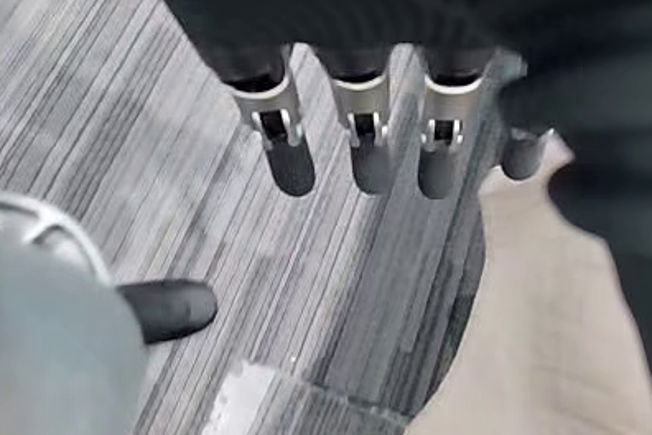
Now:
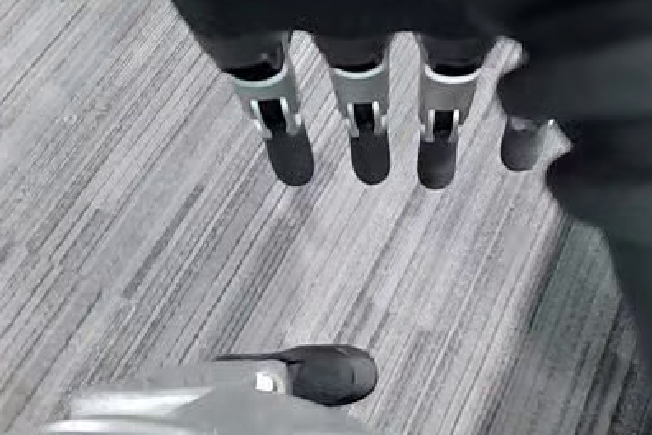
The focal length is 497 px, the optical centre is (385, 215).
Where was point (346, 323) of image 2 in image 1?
[178, 257]
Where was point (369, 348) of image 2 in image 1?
[207, 279]
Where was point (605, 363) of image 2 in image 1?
[441, 270]
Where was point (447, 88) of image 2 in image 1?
moved
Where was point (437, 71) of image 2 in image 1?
moved
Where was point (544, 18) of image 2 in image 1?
on the gripper
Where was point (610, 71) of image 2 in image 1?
on the gripper
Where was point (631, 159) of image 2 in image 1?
on the gripper
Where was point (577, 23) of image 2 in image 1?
on the gripper
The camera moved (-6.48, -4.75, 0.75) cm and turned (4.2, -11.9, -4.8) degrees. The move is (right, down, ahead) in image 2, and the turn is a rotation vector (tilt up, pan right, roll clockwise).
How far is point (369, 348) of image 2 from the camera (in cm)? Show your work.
Same point in image 1: (207, 279)
Lens distortion: small
Without the rotation = (207, 279) rotated by (-4.2, 11.9, 4.8) degrees = (310, 302)
Shift in x = 310 − 369 = -59 px
Pixels from centre = 310 − 385 = -75 px
Depth = (focal length × move right − pixels from centre × move ahead) ÷ shift = (497 × (-6.48) − (-75) × 0.75) ÷ (-59) = (-3220.56 − (-56.25)) ÷ (-59) = -3164.31 ÷ (-59) = 53.6 cm
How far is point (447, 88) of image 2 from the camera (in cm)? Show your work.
Same point in image 1: it moved, so can't triangulate
Estimated depth ≈ 16.6 cm
